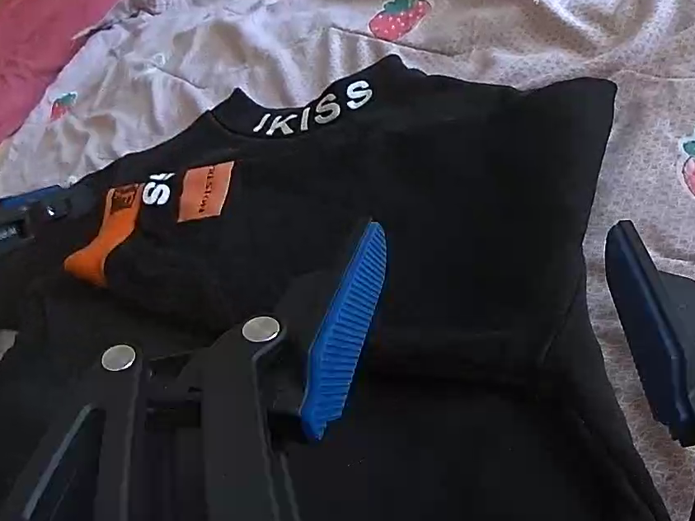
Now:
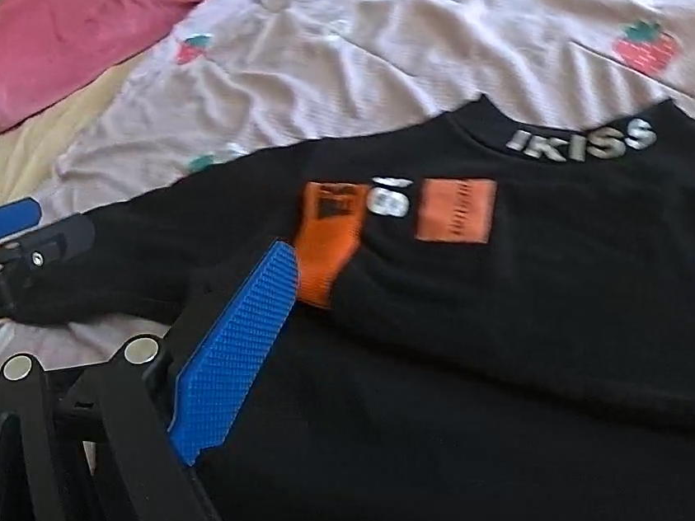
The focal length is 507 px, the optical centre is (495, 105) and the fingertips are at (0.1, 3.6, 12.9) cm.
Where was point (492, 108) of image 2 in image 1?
[246, 100]
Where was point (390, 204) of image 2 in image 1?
[157, 195]
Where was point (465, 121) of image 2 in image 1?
[222, 116]
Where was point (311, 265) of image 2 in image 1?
[100, 254]
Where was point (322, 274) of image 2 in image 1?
[101, 258]
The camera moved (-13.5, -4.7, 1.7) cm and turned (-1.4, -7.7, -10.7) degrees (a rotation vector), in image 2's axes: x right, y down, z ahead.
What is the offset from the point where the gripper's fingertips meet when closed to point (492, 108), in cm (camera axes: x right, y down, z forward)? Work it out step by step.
Match in image 1: (246, 100)
Lens distortion: too large to triangulate
Depth by eye ≈ 35.9 cm
Right of the camera = (x - centre x) × depth / focal length = (492 - 495) × 35.9 / 507 = -0.2 cm
Down from the camera = (y - centre y) × depth / focal length = (108 - 105) × 35.9 / 507 = 0.2 cm
Offset = (right, down, depth) - fingertips = (-0.2, 0.2, 35.9) - (0.1, 3.6, 12.9) = (-0.3, -3.4, 23.0) cm
Would the fingertips close on that exact spot? no
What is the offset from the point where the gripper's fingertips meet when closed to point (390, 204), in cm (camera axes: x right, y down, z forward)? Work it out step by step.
Match in image 1: (157, 195)
Lens distortion: too large to triangulate
Depth by eye ≈ 30.2 cm
Right of the camera ≈ -6.4 cm
Down from the camera ≈ 6.1 cm
Offset = (right, down, depth) - fingertips = (-6.4, 6.1, 30.2) - (0.1, 3.6, 12.9) = (-6.5, 2.5, 17.3) cm
Would the fingertips close on that exact spot? no
